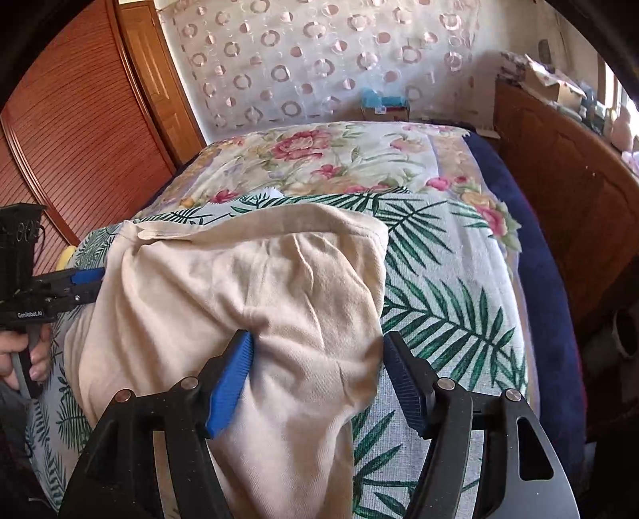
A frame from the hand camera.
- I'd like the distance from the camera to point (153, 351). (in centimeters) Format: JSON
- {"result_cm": 11.8}
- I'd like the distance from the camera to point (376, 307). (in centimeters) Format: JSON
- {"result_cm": 12.9}
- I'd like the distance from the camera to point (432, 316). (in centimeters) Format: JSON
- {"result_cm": 14.6}
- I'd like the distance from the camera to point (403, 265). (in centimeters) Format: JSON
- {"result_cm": 17.3}
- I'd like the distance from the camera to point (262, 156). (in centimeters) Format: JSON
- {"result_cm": 95.3}
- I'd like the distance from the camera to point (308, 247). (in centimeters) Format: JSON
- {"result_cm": 14.7}
